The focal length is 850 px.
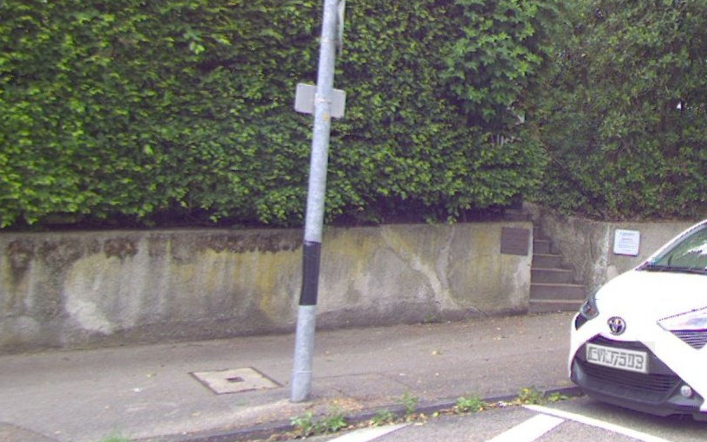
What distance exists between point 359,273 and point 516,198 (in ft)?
12.6

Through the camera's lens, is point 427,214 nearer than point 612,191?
Yes

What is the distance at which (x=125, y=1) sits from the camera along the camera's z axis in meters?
7.59

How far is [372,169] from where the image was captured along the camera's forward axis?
29.2ft

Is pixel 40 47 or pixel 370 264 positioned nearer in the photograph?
pixel 40 47

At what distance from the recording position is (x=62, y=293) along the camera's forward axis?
7952 mm

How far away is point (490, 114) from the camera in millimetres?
9689

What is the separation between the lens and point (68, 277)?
795 cm

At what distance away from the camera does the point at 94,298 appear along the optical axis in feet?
26.5

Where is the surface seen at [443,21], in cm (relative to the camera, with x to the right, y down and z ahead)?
(95, -203, 891)

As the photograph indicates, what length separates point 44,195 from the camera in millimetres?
7632

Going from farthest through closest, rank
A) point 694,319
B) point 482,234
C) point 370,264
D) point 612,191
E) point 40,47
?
point 612,191
point 482,234
point 370,264
point 40,47
point 694,319

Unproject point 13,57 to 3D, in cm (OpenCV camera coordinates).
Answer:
(-278, -130, 726)

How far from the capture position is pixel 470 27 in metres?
8.74

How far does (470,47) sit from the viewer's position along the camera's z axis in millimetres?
8889

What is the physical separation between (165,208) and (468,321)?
10.8 ft

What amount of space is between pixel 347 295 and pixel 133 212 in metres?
2.36

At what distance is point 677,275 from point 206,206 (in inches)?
185

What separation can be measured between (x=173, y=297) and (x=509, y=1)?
4.55 metres

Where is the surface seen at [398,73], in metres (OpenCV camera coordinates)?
(0.48, -1.49, 8.82)

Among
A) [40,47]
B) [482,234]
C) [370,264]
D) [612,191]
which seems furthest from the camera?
[612,191]

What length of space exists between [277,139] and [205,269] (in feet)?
4.55

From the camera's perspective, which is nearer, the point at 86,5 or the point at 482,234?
the point at 86,5
